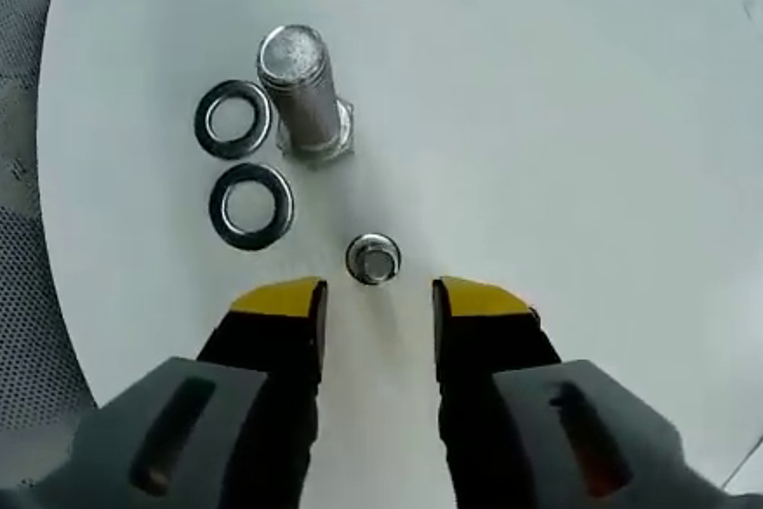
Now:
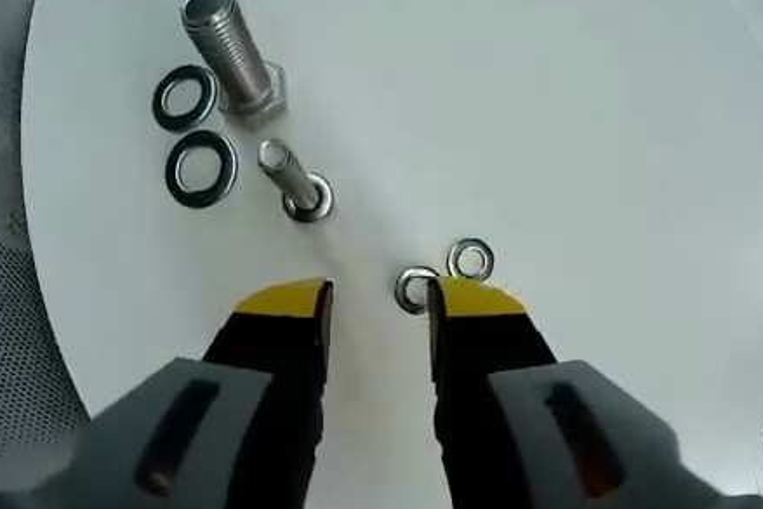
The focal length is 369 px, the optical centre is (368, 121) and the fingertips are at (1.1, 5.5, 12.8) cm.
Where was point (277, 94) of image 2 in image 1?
[346, 139]
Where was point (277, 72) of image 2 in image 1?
[347, 111]
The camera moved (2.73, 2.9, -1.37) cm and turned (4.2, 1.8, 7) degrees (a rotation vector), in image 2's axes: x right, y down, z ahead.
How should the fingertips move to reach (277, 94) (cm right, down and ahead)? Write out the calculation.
Same point in image 1: (346, 139)
Lens distortion: small
Without the rotation = (346, 139) rotated by (-4.2, -1.8, -7) degrees = (338, 170)
Shift in y = 170 - 94 = 76 px
Pixels from centre = 170 - 121 = 49 px
Depth = (focal length · move down - pixels from centre · move ahead) / shift = (369 · 2.9 - 49 · (-1.37)) / 76 = (1070.1 - (-67.13)) / 76 = 1137.23 / 76 = 15.0 cm
Right of the camera = (x - centre x) · depth / focal length = (277 - 368) · 15.0 / 369 = -3.7 cm
Down from the camera = (y - centre y) · depth / focal length = (94 - 121) · 15.0 / 369 = -1.1 cm
From the fingertips = (right, down, depth) - fingertips = (-3.7, -1.1, 15.0) - (1.1, 5.5, 12.8) = (-4.8, -6.6, 2.2) cm
Is that point where the fingertips would close? no
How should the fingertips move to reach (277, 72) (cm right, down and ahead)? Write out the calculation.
Same point in image 1: (347, 111)
Lens distortion: small
Without the rotation = (347, 111) rotated by (-4.2, -1.8, -7) degrees = (336, 141)
Shift in y = 141 - 72 = 69 px
Pixels from centre = 141 - 121 = 20 px
Depth = (focal length · move down - pixels from centre · move ahead) / shift = (369 · 2.9 - 20 · (-1.37)) / 69 = (1070.1 - (-27.4)) / 69 = 1097.5 / 69 = 15.9 cm
Right of the camera ≈ -4.1 cm
Down from the camera ≈ -2.2 cm
From the fingertips = (right, down, depth) - fingertips = (-4.1, -2.2, 15.9) - (1.1, 5.5, 12.8) = (-5.2, -7.7, 3.1) cm
Is that point where the fingertips would close? no
